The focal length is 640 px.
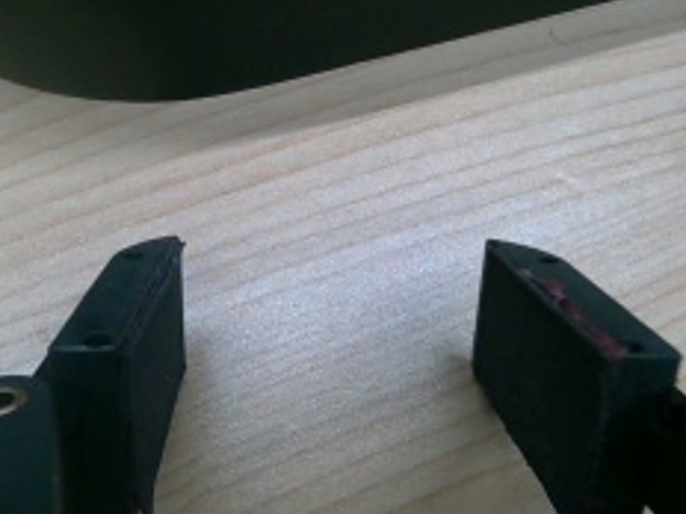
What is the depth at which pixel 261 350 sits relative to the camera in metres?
0.109

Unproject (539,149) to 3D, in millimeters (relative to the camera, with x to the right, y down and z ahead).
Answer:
(40, -22, 138)

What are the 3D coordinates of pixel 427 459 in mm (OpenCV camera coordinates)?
(13, 32, 103)

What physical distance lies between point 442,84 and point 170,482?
0.100 meters

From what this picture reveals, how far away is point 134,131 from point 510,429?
0.091 m

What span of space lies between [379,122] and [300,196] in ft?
0.085

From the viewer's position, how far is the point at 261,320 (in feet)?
0.366

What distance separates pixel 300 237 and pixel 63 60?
0.198 feet

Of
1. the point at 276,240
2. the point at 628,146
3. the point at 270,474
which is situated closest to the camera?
the point at 270,474

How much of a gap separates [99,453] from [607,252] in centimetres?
9.9

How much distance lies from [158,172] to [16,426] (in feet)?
0.245

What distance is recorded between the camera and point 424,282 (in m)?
0.119

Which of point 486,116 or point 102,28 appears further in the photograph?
point 486,116

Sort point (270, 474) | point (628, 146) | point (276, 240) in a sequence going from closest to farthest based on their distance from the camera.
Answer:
point (270, 474)
point (276, 240)
point (628, 146)

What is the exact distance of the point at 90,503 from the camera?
0.223 ft

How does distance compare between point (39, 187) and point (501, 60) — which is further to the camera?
point (501, 60)

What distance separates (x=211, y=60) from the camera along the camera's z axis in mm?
127

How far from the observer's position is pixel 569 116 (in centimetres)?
14.3

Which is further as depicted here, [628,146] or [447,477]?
[628,146]

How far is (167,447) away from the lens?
99 mm

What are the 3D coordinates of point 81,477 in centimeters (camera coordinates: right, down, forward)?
(-2.9, 2.4, 6.7)

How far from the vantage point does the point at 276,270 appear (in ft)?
0.384

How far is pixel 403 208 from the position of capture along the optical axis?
127 millimetres
